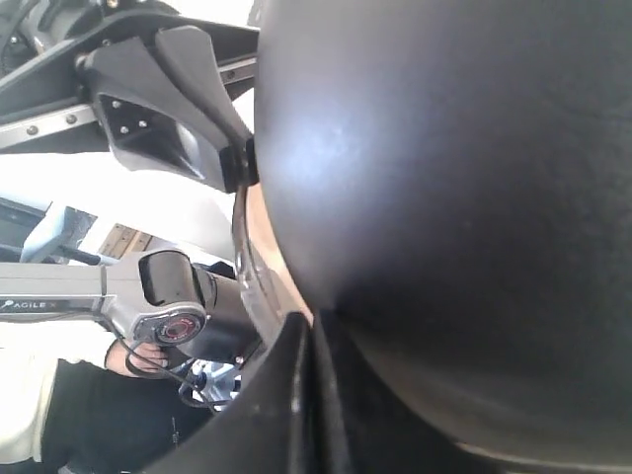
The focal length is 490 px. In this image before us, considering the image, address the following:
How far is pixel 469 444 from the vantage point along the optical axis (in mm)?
111

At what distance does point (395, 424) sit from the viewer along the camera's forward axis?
71 mm

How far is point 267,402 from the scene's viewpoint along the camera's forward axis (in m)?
0.077

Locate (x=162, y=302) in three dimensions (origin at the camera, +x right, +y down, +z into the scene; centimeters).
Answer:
(-12.6, 7.3, 40.4)

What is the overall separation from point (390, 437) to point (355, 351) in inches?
1.10

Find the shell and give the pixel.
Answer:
[444,148]

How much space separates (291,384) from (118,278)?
367 millimetres

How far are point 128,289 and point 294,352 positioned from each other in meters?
0.349

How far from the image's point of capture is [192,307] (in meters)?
0.407

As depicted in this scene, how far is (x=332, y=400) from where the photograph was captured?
79 mm

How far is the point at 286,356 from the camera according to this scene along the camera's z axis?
0.303 feet

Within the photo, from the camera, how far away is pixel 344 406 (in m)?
0.075

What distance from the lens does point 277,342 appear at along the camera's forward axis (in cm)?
9.9

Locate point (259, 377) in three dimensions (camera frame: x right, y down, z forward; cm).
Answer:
(-1.0, 2.9, 8.6)
